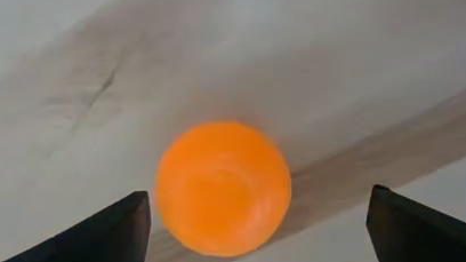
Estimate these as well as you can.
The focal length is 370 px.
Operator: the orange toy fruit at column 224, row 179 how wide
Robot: 0.048 m
